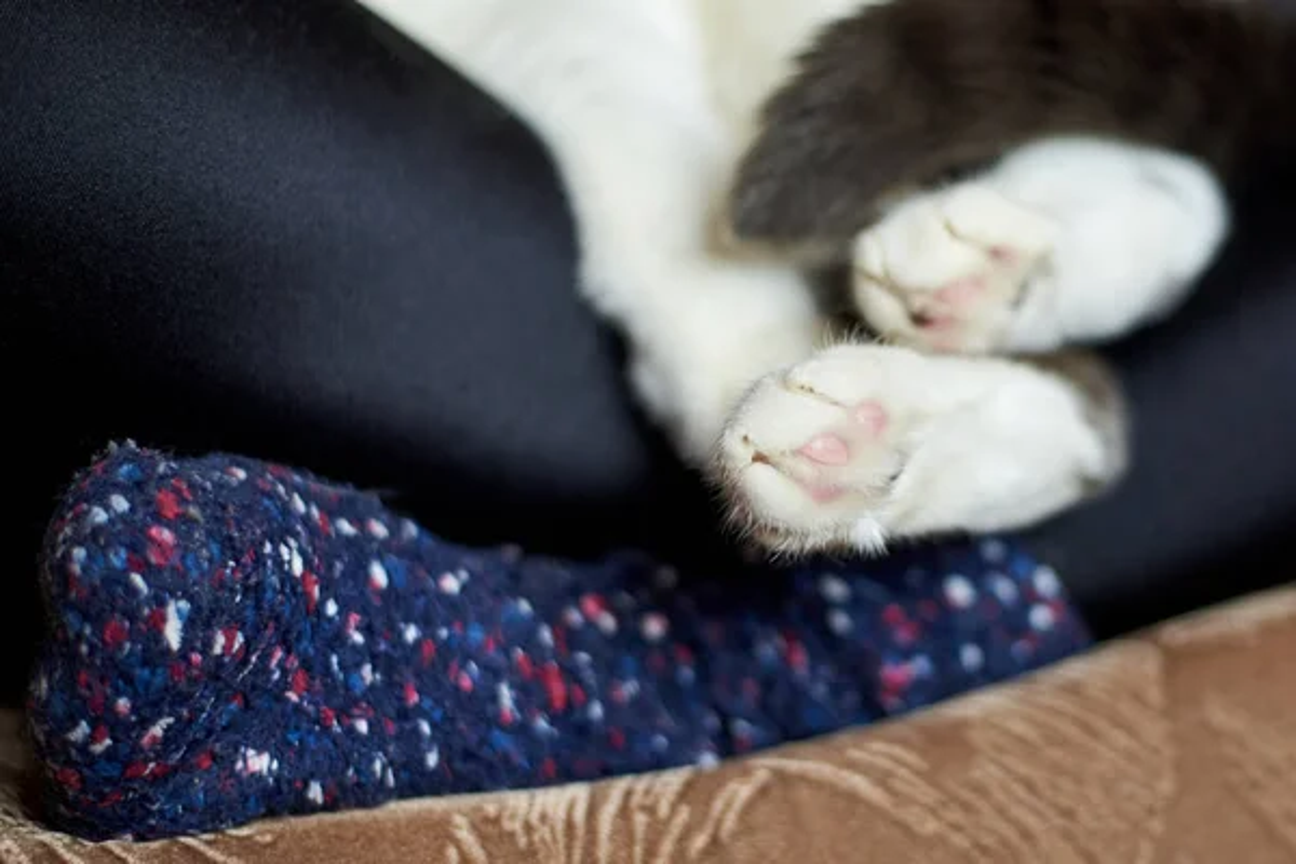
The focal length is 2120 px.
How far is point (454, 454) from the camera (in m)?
0.517
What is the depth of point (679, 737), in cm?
51.7
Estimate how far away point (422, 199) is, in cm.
51.1
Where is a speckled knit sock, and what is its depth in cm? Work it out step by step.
Location: (454, 655)
Edge pixels: (48, 655), (1085, 638)
Size in pixels = √((1085 − 48)² + (655 − 638)²) = 1037 px
Real size ≈ 23.0 cm
Distance = focal length × real size / size in pixels = 2120 × 23.0 / 1037 = 47.0 cm
